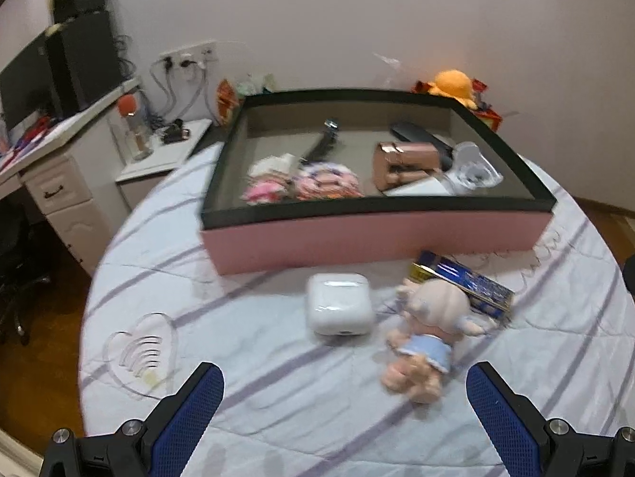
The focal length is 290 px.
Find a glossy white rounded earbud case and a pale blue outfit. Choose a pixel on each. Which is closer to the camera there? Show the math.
Glossy white rounded earbud case: at (340, 303), depth ≈ 17.5 cm
Pale blue outfit: at (429, 351), depth ≈ 15.4 cm
Comparison: 15.4 < 17.5
Closer: pale blue outfit
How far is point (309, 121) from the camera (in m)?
0.334
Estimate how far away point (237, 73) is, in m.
0.884
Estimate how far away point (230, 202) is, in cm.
23.9
